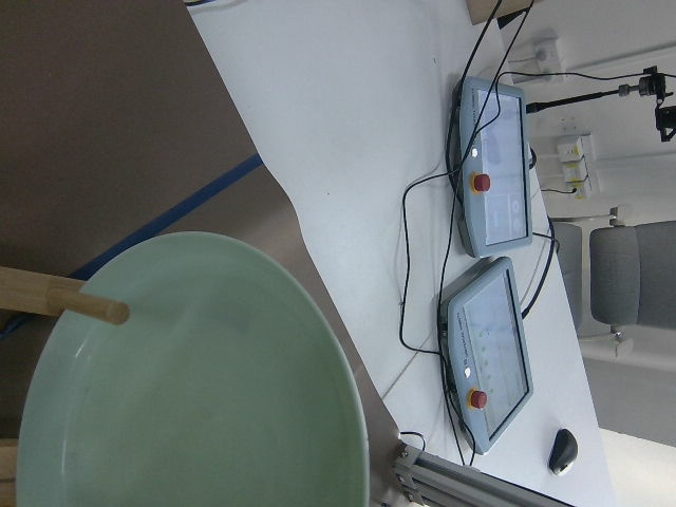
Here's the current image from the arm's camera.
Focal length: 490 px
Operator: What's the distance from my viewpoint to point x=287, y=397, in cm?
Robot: Roughly 20 centimeters.
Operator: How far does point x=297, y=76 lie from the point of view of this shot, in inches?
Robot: Roughly 23 inches.
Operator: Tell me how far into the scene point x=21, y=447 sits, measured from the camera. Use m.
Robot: Roughly 0.23 meters.
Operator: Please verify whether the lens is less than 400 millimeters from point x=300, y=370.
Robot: Yes.
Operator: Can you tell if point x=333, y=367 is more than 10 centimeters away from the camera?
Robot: Yes.
